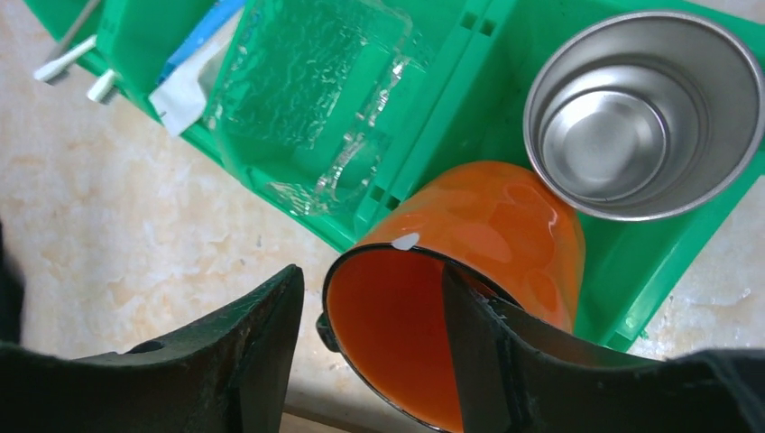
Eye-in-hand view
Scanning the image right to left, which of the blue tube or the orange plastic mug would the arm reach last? the blue tube
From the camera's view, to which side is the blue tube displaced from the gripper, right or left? left
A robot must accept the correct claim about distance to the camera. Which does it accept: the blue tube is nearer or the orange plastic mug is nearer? the orange plastic mug is nearer
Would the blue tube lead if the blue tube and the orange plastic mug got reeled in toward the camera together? no
